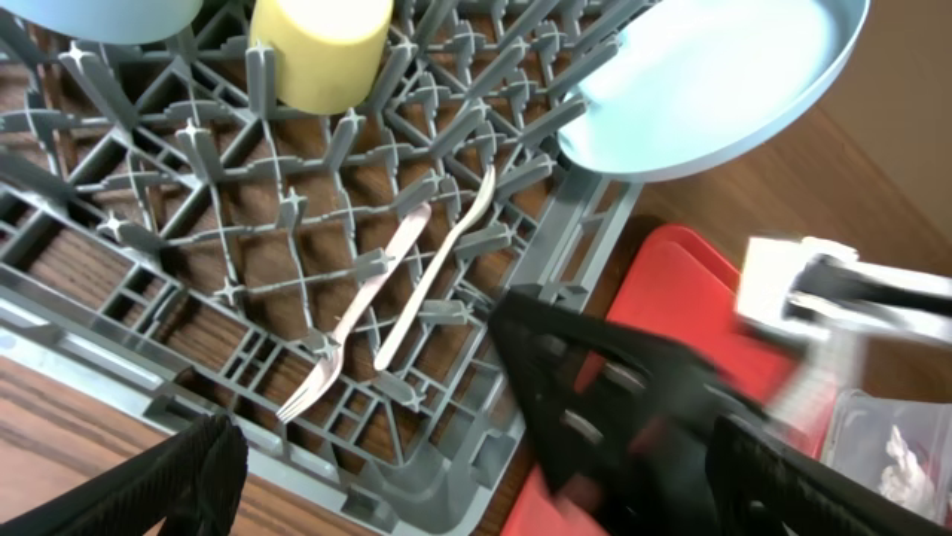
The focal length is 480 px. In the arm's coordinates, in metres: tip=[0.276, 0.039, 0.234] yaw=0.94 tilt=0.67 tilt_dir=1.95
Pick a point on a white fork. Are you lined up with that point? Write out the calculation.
White fork: at (330, 362)
Where the gripper would land if lowered straight down: (336, 353)
Gap right in the picture ≈ -0.003 m
Gap up in the picture ≈ -0.005 m
Picture right, in the arm's axes = (cos(yaw), sin(yaw)) = (cos(0.94), sin(0.94)) = (0.590, 0.808)
Picture up, in the arm's axes = (-sin(yaw), cos(yaw)) = (-0.808, 0.590)
Move = gap right * picture right + gap up * picture up = -0.003 * (0.590, 0.808) + (-0.005) * (-0.808, 0.590) = (0.002, -0.005) m
Goal = tip + move = (0.276, 0.039) + (0.002, -0.005) = (0.278, 0.034) m
Length of the move = sqrt(0.002^2 + (-0.005)^2) = 0.005 m
Lined up (within 0.02 m)? 0.005 < 0.02, so yes
